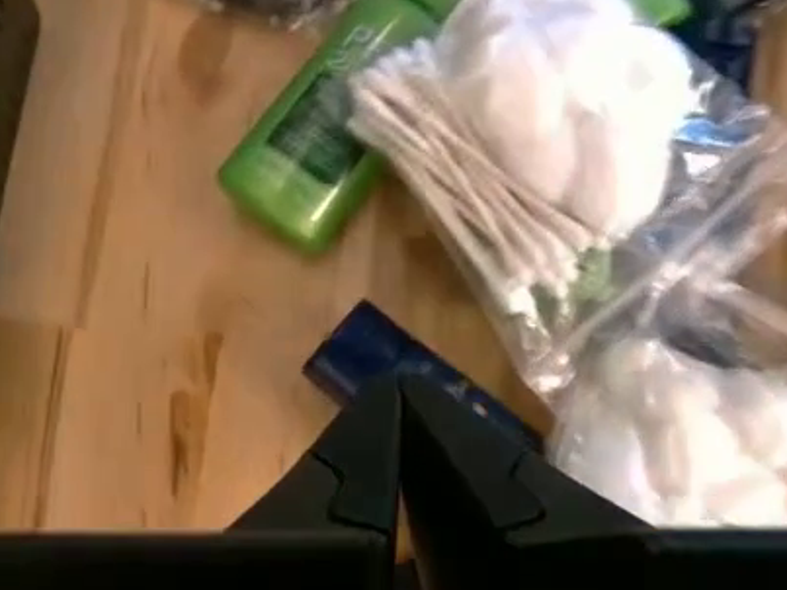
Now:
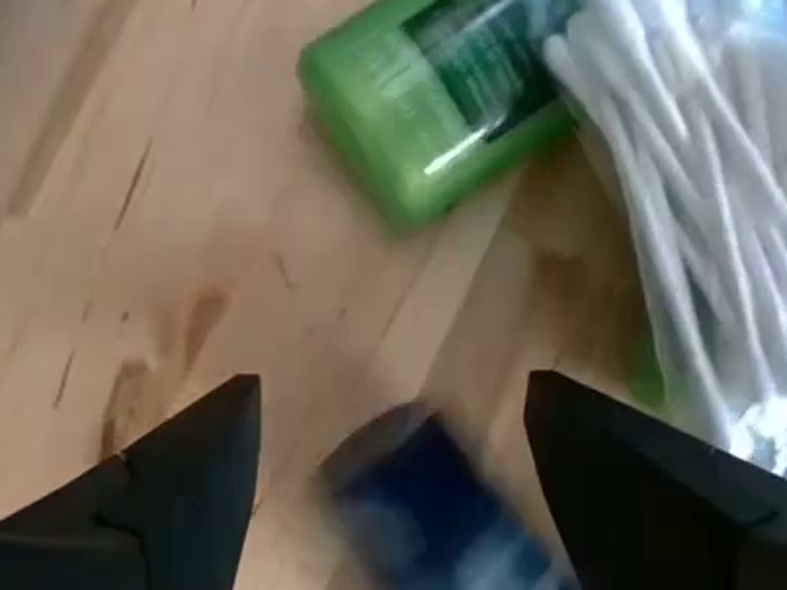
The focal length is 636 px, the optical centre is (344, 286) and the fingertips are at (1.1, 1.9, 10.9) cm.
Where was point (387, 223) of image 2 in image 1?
[302, 256]
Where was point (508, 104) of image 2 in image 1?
[343, 163]
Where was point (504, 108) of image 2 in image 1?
[343, 166]
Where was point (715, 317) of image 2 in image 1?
[486, 238]
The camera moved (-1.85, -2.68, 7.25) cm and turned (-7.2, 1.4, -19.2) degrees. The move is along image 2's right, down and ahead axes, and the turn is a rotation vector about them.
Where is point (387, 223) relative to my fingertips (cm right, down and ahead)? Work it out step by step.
Same point in image 1: (302, 256)
Lens distortion: small
With the camera's turn undone = (302, 256) rotated by (7.2, -1.4, 19.2) degrees = (312, 161)
Parallax in x = 312 − 387 = -75 px
Pixels from centre = 312 − 344 = -32 px
Depth = (focal length × move right − pixels from centre × move ahead) / parallax = (636 × (-1.85) − (-32) × 7.25) / (-75) = (-1176.6 − (-232)) / (-75) = -944.6 / (-75) = 12.6 cm
Right of the camera = (x − centre x) × depth / focal length = (387 − 344) × 12.6 / 636 = 0.9 cm
Down from the camera = (y − centre y) × depth / focal length = (223 − 286) × 12.6 / 636 = -1.2 cm
Offset = (right, down, depth) − fingertips = (0.9, -1.2, 12.6) − (1.1, 1.9, 10.9) = (-0.2, -3.1, 1.7) cm
Between the fingers? no
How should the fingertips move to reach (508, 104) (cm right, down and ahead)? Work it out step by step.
Same point in image 1: (343, 163)
Lens distortion: small
With the camera's turn undone = (343, 163) rotated by (7.2, -1.4, 19.2) degrees = (383, 83)
Parallax in x = 383 − 508 = -125 px
Pixels from centre = 383 − 344 = 39 px
Depth = (focal length × move right − pixels from centre × move ahead) / parallax = (636 × (-1.85) − 39 × 7.25) / (-125) = (-1176.6 − 282.75) / (-125) = -1459.35 / (-125) = 11.7 cm
Right of the camera = (x − centre x) × depth / focal length = (508 − 344) × 11.7 / 636 = 3.0 cm
Down from the camera = (y − centre y) × depth / focal length = (104 − 286) × 11.7 / 636 = -3.3 cm
Offset = (right, down, depth) − fingertips = (3.0, -3.3, 11.7) − (1.1, 1.9, 10.9) = (1.9, -5.2, 0.8) cm
Between the fingers? no
